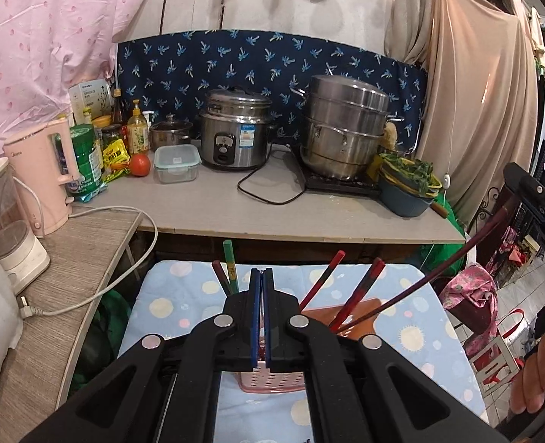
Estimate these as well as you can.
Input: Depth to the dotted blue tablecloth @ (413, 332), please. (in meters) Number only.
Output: 0.380
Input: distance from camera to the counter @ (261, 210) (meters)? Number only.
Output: 0.614
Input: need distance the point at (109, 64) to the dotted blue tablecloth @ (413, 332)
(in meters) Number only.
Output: 1.387
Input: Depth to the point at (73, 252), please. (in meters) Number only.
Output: 0.346
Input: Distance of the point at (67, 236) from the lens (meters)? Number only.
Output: 0.375
